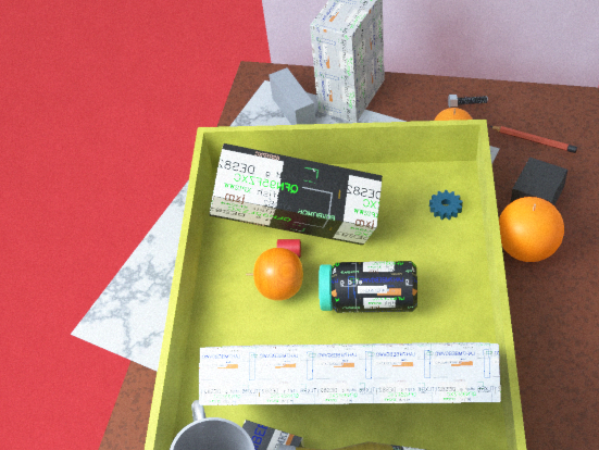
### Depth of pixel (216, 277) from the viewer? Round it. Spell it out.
One hundred seventeen centimetres.

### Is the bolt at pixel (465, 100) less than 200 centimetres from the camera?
Yes.

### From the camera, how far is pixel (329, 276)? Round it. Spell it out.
One hundred eight centimetres.

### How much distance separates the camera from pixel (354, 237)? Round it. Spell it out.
One hundred sixteen centimetres.

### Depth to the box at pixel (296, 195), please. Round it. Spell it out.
One hundred eleven centimetres.

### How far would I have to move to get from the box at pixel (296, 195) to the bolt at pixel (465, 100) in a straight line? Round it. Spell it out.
Thirty-six centimetres.

